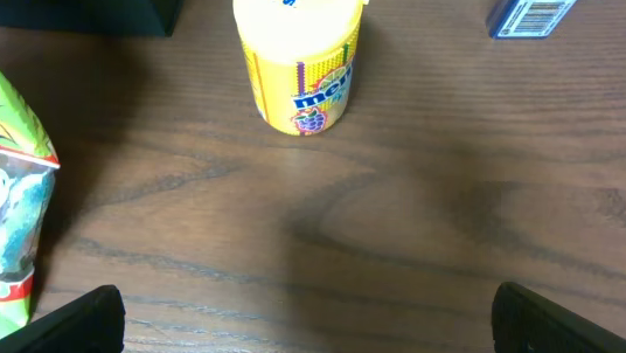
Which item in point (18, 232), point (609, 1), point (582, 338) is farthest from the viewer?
point (609, 1)

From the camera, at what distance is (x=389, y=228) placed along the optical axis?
0.688ft

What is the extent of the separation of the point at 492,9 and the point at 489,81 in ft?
0.202

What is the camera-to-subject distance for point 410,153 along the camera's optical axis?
22.7cm

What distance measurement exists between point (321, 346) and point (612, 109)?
226 millimetres

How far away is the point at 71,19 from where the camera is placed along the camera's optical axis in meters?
0.246

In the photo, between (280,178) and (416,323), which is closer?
(416,323)

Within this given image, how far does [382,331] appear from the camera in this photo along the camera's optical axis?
0.624 ft

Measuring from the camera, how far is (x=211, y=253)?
0.205 meters

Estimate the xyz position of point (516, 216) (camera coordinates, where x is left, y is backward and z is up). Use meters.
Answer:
(-0.112, -0.212, -0.022)

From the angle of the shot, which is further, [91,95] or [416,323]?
[91,95]

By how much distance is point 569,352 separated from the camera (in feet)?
0.222

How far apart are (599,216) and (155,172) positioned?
0.829ft

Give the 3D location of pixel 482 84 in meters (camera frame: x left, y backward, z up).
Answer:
(-0.109, -0.245, 0.059)

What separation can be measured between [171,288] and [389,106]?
0.165 meters

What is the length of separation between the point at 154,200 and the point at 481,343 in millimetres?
189

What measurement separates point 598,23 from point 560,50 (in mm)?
39

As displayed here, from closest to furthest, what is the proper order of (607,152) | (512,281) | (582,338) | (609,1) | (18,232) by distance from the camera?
(582,338) < (18,232) < (512,281) < (607,152) < (609,1)

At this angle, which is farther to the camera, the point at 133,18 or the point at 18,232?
the point at 133,18

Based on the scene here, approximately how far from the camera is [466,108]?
0.238m

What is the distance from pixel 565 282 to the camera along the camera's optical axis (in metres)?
0.199

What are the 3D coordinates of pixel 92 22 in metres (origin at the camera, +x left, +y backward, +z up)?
(0.148, -0.247, 0.103)

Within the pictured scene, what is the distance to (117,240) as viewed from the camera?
0.207 meters
